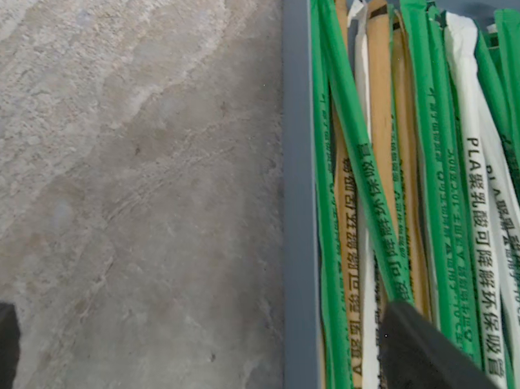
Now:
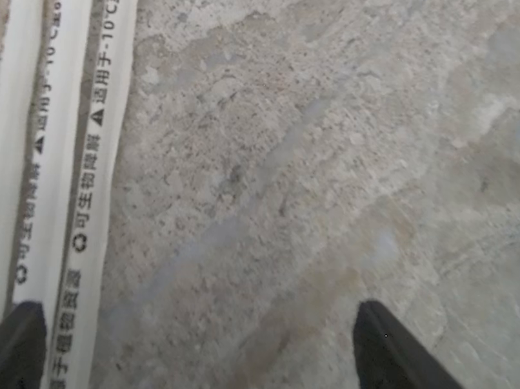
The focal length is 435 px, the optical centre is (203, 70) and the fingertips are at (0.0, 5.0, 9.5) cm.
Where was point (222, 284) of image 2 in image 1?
out of view
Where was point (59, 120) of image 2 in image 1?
out of view
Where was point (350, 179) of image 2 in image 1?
[30, 170]
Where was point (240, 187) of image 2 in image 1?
out of view
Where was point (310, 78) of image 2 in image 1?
out of view
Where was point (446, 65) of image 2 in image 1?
[101, 74]
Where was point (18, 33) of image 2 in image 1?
out of view
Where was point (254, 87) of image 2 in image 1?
out of view
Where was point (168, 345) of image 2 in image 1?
out of view
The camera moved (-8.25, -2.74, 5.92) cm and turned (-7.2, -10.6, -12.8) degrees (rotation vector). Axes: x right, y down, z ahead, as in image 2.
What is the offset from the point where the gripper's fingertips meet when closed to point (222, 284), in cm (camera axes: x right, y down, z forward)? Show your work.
Match in image 1: out of view, so can't triangulate
Estimated depth ≈ 11.5 cm
Right of the camera ≈ 0.5 cm
Down from the camera ≈ 5.3 cm
Offset = (right, down, depth) - fingertips = (0.5, 5.3, 11.5) - (0.0, 5.0, 9.5) = (0.5, 0.3, 2.0) cm
Is that point where the fingertips would close? no
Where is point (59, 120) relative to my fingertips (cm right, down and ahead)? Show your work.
Match in image 1: out of view, so can't triangulate
Estimated depth ≈ 11.2 cm
Right of the camera = (x - centre x) · depth / focal length = (59 - 203) · 11.2 / 435 = -3.7 cm
Down from the camera = (y - centre y) · depth / focal length = (120 - 70) · 11.2 / 435 = 1.3 cm
Offset = (right, down, depth) - fingertips = (-3.7, 1.3, 11.2) - (0.0, 5.0, 9.5) = (-3.7, -3.7, 1.7) cm
Is that point where the fingertips would close? no
